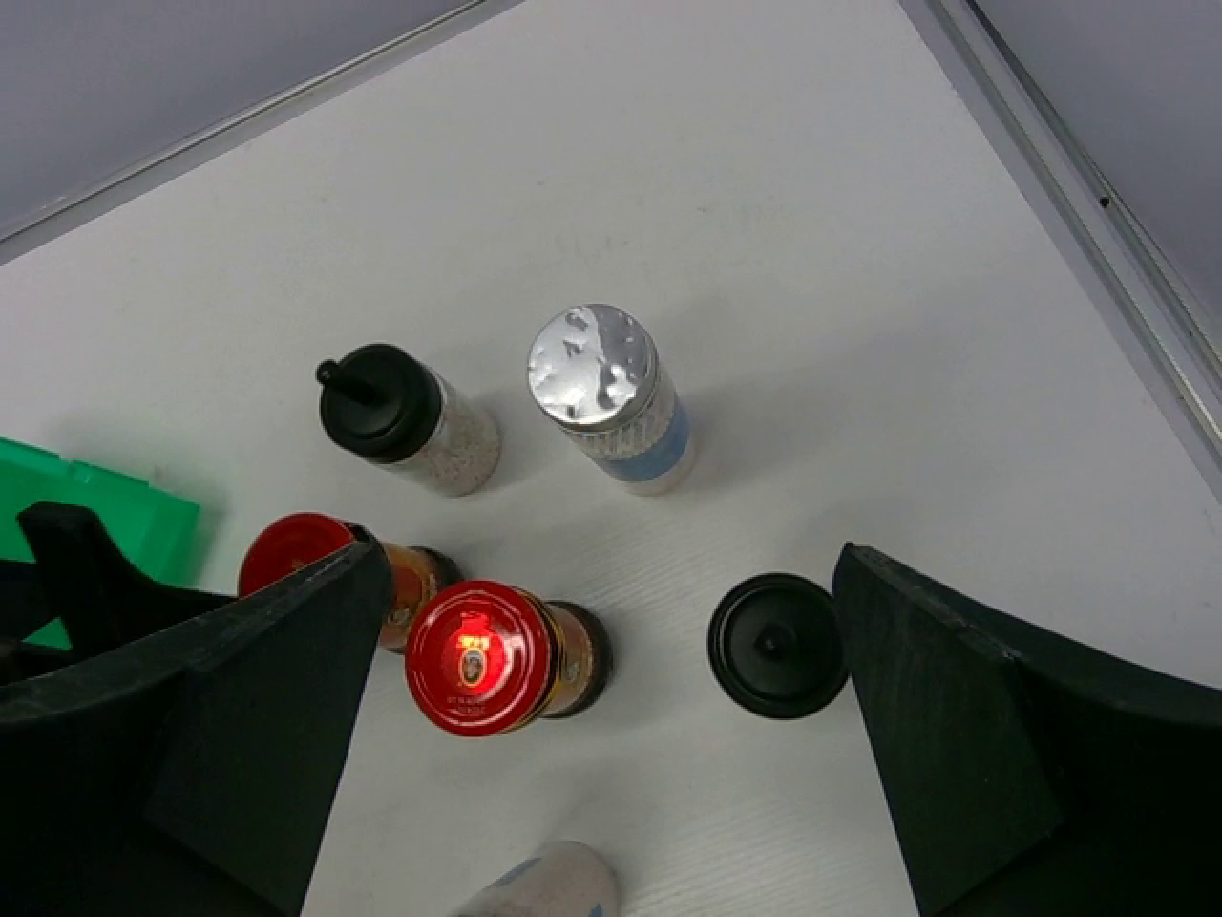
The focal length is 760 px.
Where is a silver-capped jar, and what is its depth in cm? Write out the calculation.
Location: (596, 377)
Opposite edges: (573, 442), (657, 358)
Apparent size = sqrt((657 - 573)^2 + (442 - 358)^2) = 119 px
Real size: about 5.3 cm
Depth = focal length * real size / apparent size = 760 * 5.3 / 119 = 33.8 cm
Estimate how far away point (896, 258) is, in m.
0.460
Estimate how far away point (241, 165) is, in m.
0.617
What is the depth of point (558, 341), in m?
0.332
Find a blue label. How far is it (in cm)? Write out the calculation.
Location: (646, 467)
Opposite edges: (617, 477), (688, 422)
Apparent size = sqrt((688 - 617)^2 + (477 - 422)^2) = 90 px
Real size: about 4.9 cm
Depth = focal length * real size / apparent size = 760 * 4.9 / 90 = 41.4 cm
